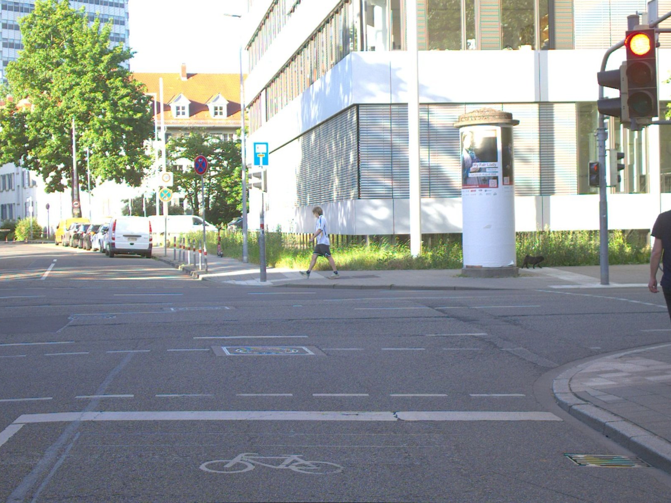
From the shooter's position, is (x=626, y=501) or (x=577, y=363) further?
(x=577, y=363)

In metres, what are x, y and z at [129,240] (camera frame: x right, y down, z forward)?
(-8.98, -0.48, 62.61)

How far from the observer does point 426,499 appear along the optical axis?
8239 millimetres

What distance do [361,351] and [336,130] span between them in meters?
39.3

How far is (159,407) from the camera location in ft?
39.4

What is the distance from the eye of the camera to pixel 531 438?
35.0ft

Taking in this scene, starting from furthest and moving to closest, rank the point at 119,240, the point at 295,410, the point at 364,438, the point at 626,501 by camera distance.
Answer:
1. the point at 119,240
2. the point at 295,410
3. the point at 364,438
4. the point at 626,501

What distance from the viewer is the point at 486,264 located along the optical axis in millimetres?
36369

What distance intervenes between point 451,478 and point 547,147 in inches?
1565

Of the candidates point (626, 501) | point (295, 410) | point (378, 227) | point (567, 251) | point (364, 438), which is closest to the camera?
point (626, 501)

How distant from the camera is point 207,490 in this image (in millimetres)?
8381

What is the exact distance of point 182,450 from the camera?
9.82 metres

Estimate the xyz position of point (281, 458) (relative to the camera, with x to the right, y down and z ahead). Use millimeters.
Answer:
(-361, 1364, 9533)

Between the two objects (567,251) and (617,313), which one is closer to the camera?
(617,313)

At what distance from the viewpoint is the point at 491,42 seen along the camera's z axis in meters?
47.6

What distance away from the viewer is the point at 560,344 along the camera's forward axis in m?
17.8

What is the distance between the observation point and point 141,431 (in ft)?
35.4

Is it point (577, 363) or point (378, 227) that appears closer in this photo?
point (577, 363)

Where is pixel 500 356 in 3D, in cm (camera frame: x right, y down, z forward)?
(188, 119, 1643)

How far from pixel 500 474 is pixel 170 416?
3.29 m

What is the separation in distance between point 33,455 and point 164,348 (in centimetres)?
768

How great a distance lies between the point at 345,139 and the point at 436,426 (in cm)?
4228

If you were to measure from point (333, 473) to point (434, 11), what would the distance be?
1555 inches
